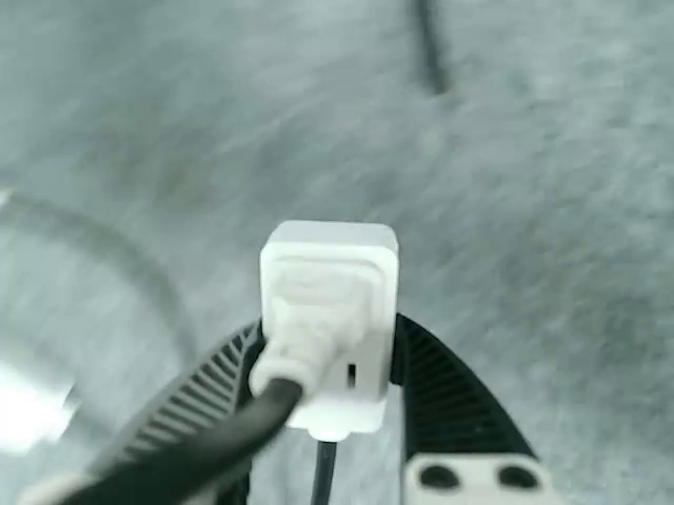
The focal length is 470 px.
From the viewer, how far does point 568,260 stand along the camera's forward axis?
163mm

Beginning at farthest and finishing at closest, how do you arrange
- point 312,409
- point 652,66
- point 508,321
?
point 508,321 → point 652,66 → point 312,409

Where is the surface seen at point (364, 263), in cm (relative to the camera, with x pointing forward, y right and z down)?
(10.8, 0.7, 0.2)

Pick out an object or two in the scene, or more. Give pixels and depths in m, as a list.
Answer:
- white socket block [332, 268]: 0.109 m

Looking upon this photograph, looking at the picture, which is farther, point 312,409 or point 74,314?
point 74,314

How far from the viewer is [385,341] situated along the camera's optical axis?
11.2 centimetres

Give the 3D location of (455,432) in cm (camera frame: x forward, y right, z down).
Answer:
(8.5, 2.2, 3.2)

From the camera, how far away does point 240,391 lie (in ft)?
0.325

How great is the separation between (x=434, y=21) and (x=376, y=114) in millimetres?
31

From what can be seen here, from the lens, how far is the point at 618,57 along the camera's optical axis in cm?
14.0

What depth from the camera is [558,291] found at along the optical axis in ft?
0.550

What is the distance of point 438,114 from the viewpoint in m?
0.151

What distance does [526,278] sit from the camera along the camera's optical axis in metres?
0.167

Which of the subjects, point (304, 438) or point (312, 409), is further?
point (304, 438)

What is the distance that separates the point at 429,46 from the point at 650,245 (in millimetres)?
98

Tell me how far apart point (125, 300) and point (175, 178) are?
5.7 cm

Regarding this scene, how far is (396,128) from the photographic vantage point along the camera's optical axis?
15.3cm

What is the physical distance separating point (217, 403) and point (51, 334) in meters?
0.144
